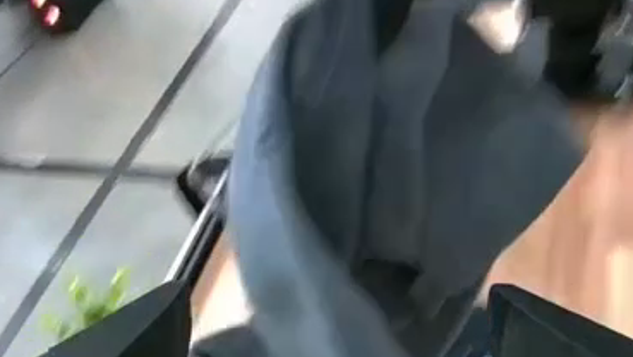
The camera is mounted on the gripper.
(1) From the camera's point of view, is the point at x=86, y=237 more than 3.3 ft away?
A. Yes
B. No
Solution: A.
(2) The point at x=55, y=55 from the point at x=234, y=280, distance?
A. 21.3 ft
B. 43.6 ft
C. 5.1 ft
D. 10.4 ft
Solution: D.
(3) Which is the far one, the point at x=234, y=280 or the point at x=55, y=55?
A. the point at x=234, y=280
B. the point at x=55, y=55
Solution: B.
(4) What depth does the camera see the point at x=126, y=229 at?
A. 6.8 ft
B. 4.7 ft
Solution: A.
